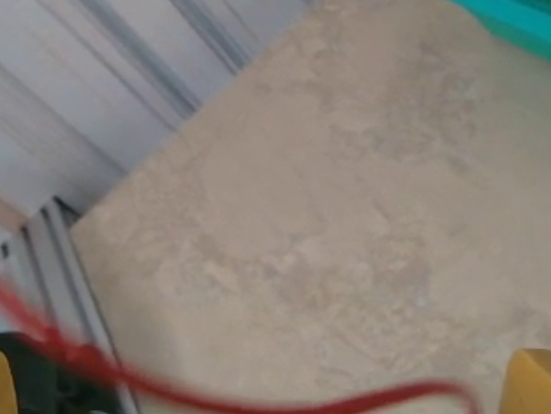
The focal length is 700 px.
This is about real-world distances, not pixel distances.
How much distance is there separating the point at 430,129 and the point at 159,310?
0.266m

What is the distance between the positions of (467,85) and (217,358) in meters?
0.283

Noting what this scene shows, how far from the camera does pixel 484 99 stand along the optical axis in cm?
52.2

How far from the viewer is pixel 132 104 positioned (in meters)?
0.741

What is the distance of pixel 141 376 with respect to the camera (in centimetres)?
56.4

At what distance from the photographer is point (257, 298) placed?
54.0 centimetres

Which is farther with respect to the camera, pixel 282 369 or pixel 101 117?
pixel 101 117

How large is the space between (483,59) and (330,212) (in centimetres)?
17.1

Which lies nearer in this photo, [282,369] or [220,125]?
[282,369]

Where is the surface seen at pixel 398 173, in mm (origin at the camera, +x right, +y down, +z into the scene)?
(93, -26, 530)

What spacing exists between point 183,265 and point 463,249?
0.793ft

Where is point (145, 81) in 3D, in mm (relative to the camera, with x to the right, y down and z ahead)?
(-140, -135, 733)

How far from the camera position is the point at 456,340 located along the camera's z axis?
0.441 metres

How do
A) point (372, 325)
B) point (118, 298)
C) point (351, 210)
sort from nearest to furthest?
1. point (372, 325)
2. point (351, 210)
3. point (118, 298)

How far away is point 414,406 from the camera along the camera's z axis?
1.429ft

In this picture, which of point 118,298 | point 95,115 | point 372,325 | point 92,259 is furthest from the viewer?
point 95,115

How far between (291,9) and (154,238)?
31.0 cm

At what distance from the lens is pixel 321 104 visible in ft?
2.013

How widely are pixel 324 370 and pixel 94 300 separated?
10.08 inches

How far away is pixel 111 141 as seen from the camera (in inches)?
29.71

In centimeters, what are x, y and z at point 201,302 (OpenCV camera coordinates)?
(-6.0, 7.5, 56.8)

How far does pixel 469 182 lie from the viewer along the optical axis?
49.4 cm

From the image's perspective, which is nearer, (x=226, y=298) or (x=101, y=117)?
(x=226, y=298)
